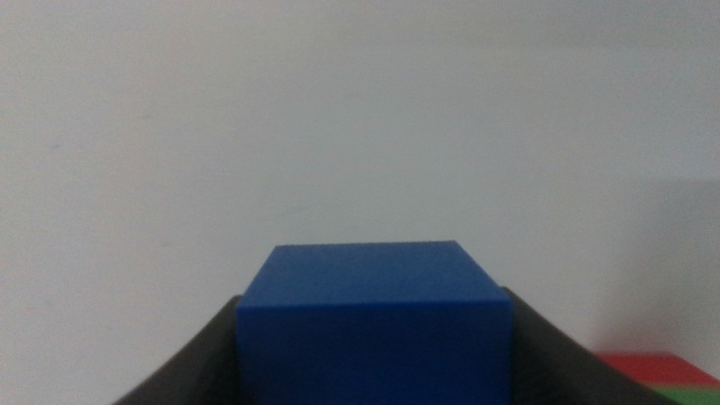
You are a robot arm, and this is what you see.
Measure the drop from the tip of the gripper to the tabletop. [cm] I'd estimate 16.0 cm.
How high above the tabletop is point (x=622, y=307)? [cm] It's 0.0 cm up.
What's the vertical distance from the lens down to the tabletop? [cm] It's 27.8 cm up.
